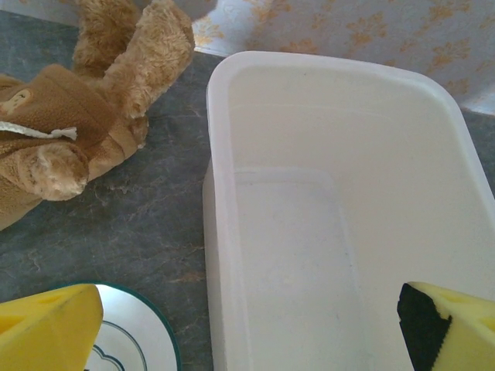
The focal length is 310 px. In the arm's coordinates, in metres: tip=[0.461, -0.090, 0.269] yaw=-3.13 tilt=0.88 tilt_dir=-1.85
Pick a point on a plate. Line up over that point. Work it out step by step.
Plate: pixel (134, 339)
Spot straight below the gripper: (172, 304)
Offset right in the image ≈ -0.033 m
Offset up in the image ≈ -0.032 m
Image right, in the arm's axes = (cos(yaw), sin(yaw)) = (cos(-3.13), sin(-3.13)) = (-1.000, -0.012)
Image up, in the arm's axes = (-sin(yaw), cos(yaw)) = (0.012, -1.000)
Move = offset right × image right + offset up × image up = -0.033 × (-1.000, -0.012) + (-0.032) × (0.012, -1.000) = (0.033, 0.032) m
New position = tip + move = (0.461, -0.090) + (0.033, 0.032) = (0.494, -0.058) m
Length of the move = √(0.033² + 0.032²) = 0.046 m
Lined up before the move (within 0.02 m)? 0.046 ≥ 0.02, so no
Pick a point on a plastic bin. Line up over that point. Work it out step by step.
Plastic bin: pixel (346, 191)
Spot straight below the gripper: (172, 304)
Offset right in the image ≈ 0.211 m
Offset up in the image ≈ 0.138 m
Image right, in the arm's axes = (cos(yaw), sin(yaw)) = (cos(-3.13), sin(-3.13)) = (-1.000, -0.012)
Image up, in the arm's axes = (-sin(yaw), cos(yaw)) = (0.012, -1.000)
Move = offset right × image right + offset up × image up = 0.211 × (-1.000, -0.012) + 0.138 × (0.012, -1.000) = (-0.209, -0.141) m
New position = tip + move = (0.461, -0.090) + (-0.209, -0.141) = (0.252, -0.231) m
Length of the move = √((-0.209)² + (-0.141)²) = 0.252 m
Lined up before the move (within 0.02 m)? 0.252 ≥ 0.02, so no
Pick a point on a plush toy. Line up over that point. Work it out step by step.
Plush toy: pixel (71, 124)
Spot straight below the gripper: (172, 304)
Offset right in the image ≈ -0.103 m
Offset up in the image ≈ 0.141 m
Image right, in the arm's axes = (cos(yaw), sin(yaw)) = (cos(-3.13), sin(-3.13)) = (-1.000, -0.012)
Image up, in the arm's axes = (-sin(yaw), cos(yaw)) = (0.012, -1.000)
Move = offset right × image right + offset up × image up = -0.103 × (-1.000, -0.012) + 0.141 × (0.012, -1.000) = (0.105, -0.140) m
New position = tip + move = (0.461, -0.090) + (0.105, -0.140) = (0.566, -0.230) m
Length of the move = √(0.105² + (-0.140)²) = 0.175 m
Lined up before the move (within 0.02 m)? 0.175 ≥ 0.02, so no
